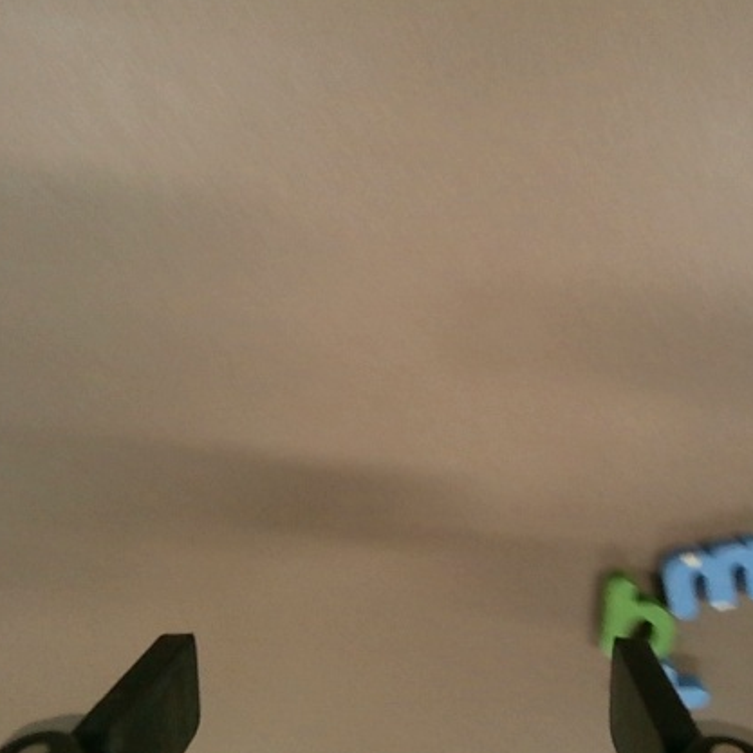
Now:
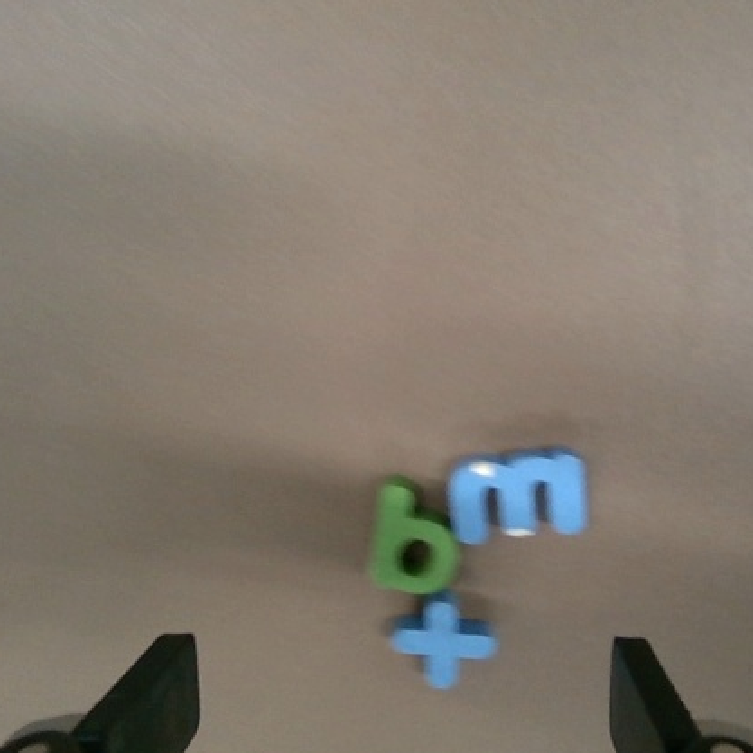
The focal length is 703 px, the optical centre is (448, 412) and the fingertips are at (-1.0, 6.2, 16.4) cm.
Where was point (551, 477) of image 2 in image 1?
[747, 561]
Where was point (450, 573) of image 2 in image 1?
[670, 643]
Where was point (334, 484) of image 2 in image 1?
[562, 581]
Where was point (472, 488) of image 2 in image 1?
[683, 575]
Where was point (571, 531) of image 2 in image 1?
out of view
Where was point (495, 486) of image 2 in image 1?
[702, 572]
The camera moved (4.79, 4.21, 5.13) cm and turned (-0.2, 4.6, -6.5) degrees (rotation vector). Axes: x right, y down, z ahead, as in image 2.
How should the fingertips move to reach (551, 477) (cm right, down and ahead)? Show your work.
Same point in image 1: (747, 561)
Lens distortion: small
Corrected for the turn = (747, 561) rotated by (0.2, -4.6, 6.5) degrees = (664, 583)
Parallax in x = 664 − 551 = 113 px
Pixels from centre = 664 − 448 = 216 px
Depth = (focal length × move right − pixels from centre × move ahead) ÷ parallax = (703 × 4.79 − 216 × 5.13) ÷ 113 = (3367.37 − 1108.08) ÷ 113 = 2259.29 ÷ 113 = 20.0 cm
Right of the camera = (x − centre x) × depth ÷ focal length = (551 − 448) × 20.0 ÷ 703 = 2.9 cm
Down from the camera = (y − centre y) × depth ÷ focal length = (477 − 412) × 20.0 ÷ 703 = 1.8 cm
Offset = (right, down, depth) − fingertips = (2.9, 1.8, 20.0) − (-1.0, 6.2, 16.4) = (3.9, -4.4, 3.6) cm
Between the fingers? no
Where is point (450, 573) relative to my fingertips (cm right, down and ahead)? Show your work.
Same point in image 1: (670, 643)
Lens distortion: small
Corrected for the turn = (670, 643) rotated by (0.2, -4.6, 6.5) degrees = (583, 656)
Parallax in x = 583 − 450 = 133 px
Pixels from centre = 583 − 448 = 135 px
Depth = (focal length × move right − pixels from centre × move ahead) ÷ parallax = (703 × 4.79 − 135 × 5.13) ÷ 133 = (3367.37 − 692.55) ÷ 133 = 2674.82 ÷ 133 = 20.1 cm
Right of the camera = (x − centre x) × depth ÷ focal length = (450 − 448) × 20.1 ÷ 703 = 0.1 cm
Down from the camera = (y − centre y) × depth ÷ focal length = (573 − 412) × 20.1 ÷ 703 = 4.6 cm
Offset = (right, down, depth) − fingertips = (0.1, 4.6, 20.1) − (-1.0, 6.2, 16.4) = (1.1, -1.6, 3.7) cm
Between the fingers? no
